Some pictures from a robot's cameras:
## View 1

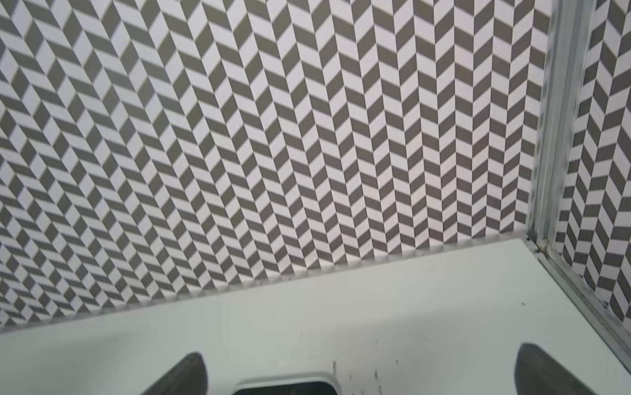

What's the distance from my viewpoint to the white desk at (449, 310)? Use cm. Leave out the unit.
38.7

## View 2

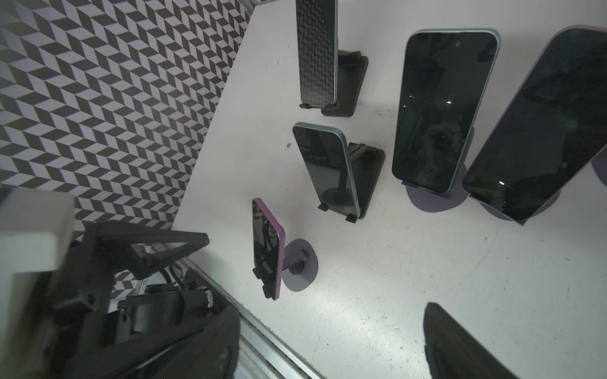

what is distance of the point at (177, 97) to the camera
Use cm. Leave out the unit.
55.8

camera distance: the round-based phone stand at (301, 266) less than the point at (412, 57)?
No

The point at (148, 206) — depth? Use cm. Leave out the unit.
57.2

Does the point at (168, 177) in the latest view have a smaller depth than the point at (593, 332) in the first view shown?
No

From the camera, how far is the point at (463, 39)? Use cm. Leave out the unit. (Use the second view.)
16.1

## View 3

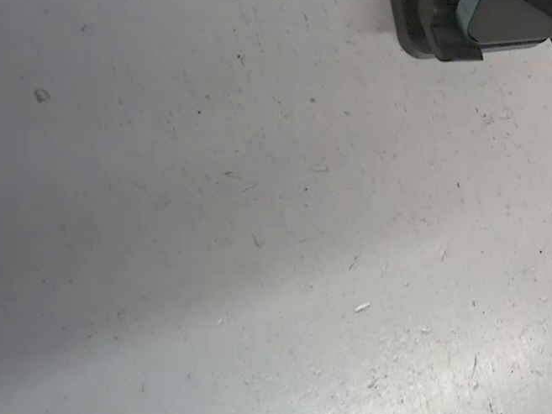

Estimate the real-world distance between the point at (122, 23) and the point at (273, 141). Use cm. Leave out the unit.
5.2

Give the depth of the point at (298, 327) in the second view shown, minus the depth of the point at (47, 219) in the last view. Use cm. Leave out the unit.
16.4

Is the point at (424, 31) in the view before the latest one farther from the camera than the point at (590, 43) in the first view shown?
No

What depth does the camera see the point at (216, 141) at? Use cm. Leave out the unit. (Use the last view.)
20.5

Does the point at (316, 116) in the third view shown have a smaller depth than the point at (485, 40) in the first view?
Yes

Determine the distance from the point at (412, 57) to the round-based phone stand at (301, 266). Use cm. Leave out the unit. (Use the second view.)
32.2

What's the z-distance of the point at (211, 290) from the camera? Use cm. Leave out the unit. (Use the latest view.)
20.4

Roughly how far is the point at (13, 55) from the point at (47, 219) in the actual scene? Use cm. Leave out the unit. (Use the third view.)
4.2

